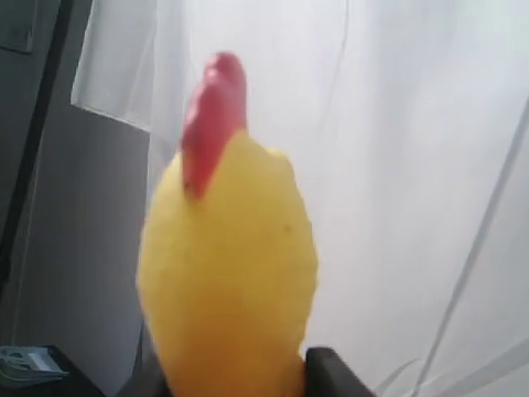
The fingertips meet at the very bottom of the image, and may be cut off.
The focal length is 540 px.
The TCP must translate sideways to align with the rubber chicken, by 0.2cm left.
